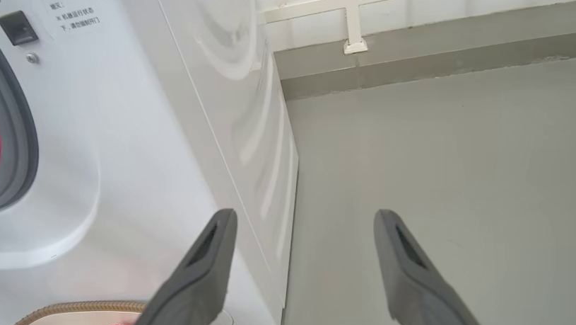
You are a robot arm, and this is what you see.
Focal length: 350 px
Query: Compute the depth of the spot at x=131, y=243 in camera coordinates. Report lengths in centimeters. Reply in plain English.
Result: Seen from the camera, the spot at x=131, y=243 lies at a depth of 36.6 centimeters.
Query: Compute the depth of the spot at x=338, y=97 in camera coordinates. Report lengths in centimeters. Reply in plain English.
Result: Seen from the camera, the spot at x=338, y=97 lies at a depth of 99.0 centimeters.
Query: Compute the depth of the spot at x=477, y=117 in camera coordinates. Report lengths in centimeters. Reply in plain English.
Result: Seen from the camera, the spot at x=477, y=117 lies at a depth of 77.3 centimeters.
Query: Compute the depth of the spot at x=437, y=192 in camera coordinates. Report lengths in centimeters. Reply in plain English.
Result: Seen from the camera, the spot at x=437, y=192 lies at a depth of 62.9 centimeters.
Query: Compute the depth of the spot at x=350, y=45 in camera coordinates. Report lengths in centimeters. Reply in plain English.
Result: Seen from the camera, the spot at x=350, y=45 lies at a depth of 102.2 centimeters.
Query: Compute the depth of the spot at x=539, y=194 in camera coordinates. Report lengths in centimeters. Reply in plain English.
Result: Seen from the camera, the spot at x=539, y=194 lies at a depth of 57.1 centimeters.
